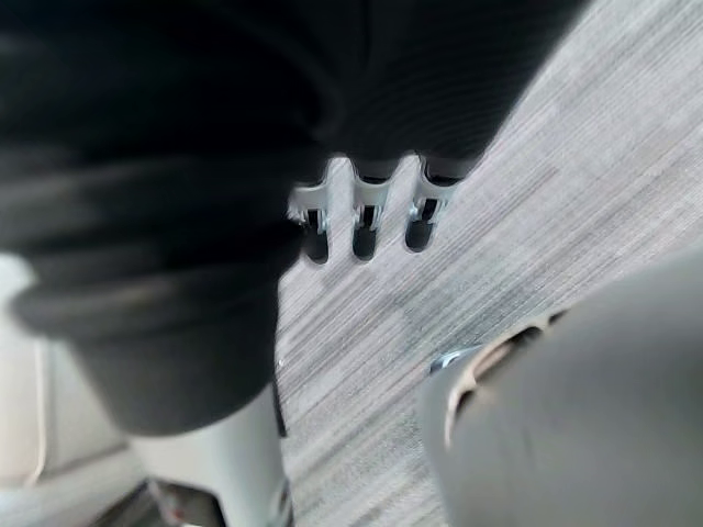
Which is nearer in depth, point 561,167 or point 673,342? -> Point 673,342.
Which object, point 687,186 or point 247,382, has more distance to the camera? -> Point 687,186.
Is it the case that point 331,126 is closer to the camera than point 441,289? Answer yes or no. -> Yes.
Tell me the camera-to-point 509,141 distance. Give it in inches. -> 21 in.
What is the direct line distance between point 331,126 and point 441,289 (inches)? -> 21 in.
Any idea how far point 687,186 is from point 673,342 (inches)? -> 18 in.
